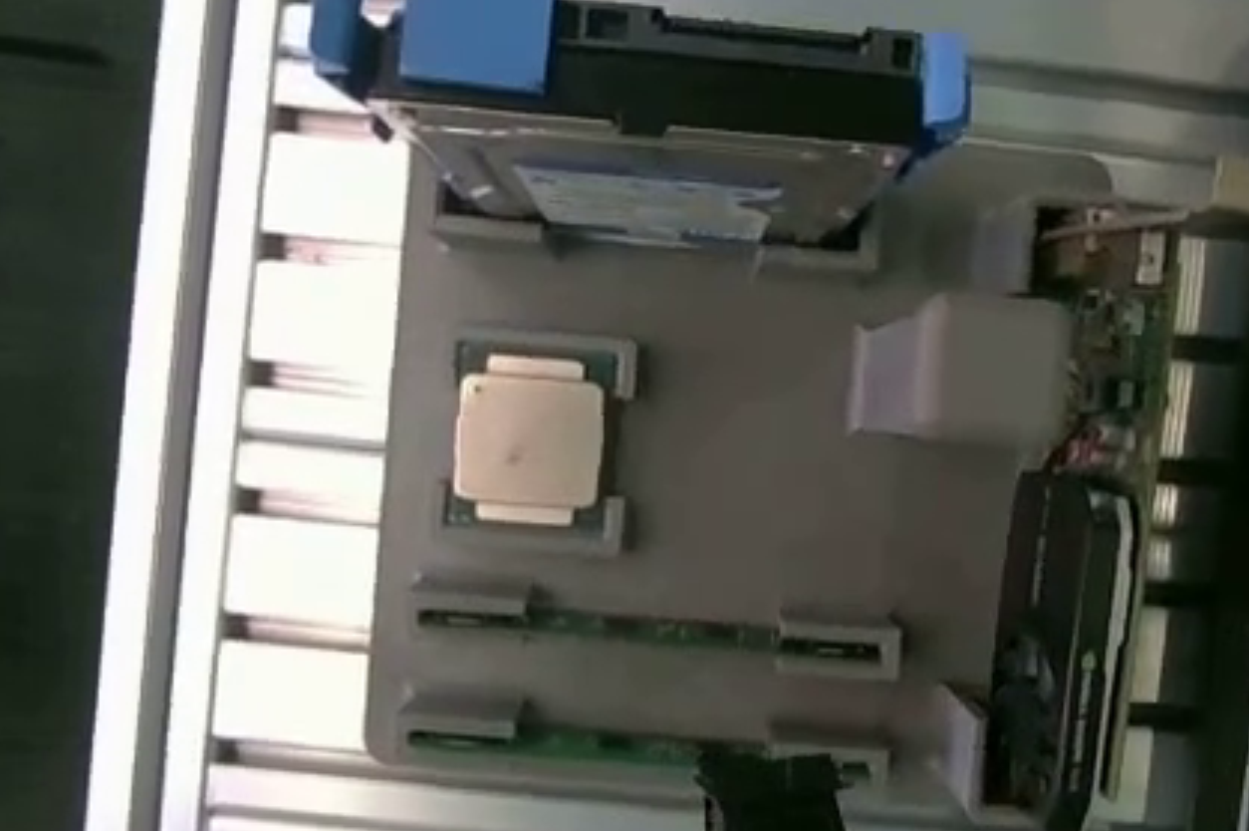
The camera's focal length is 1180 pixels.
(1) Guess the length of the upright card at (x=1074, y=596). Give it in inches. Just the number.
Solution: 4
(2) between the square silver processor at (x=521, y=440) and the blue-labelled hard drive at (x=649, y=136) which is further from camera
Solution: square silver processor
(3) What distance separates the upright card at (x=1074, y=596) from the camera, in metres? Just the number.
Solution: 0.30
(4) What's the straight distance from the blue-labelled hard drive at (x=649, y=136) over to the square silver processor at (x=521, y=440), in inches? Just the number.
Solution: 6
